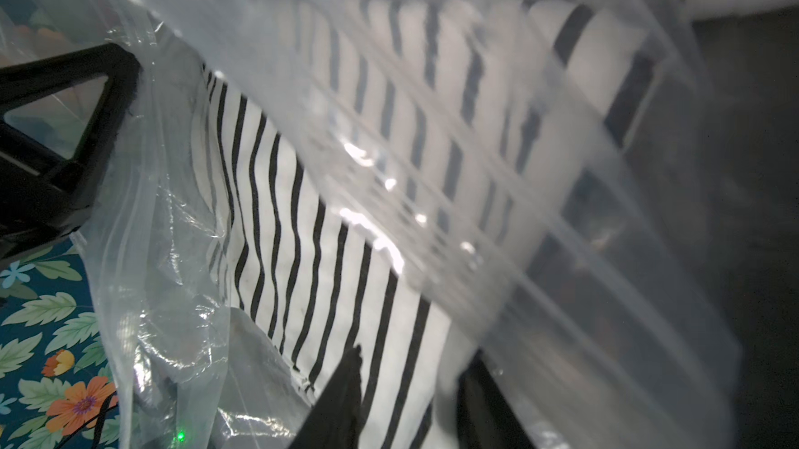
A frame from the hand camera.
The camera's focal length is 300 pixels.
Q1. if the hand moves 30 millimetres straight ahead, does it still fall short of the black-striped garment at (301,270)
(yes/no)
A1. yes

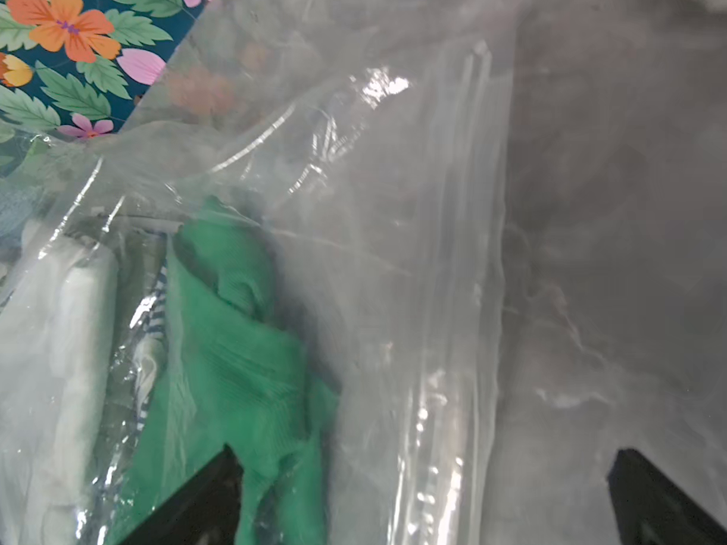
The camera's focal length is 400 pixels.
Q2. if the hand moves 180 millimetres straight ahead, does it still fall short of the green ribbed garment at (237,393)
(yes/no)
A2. no

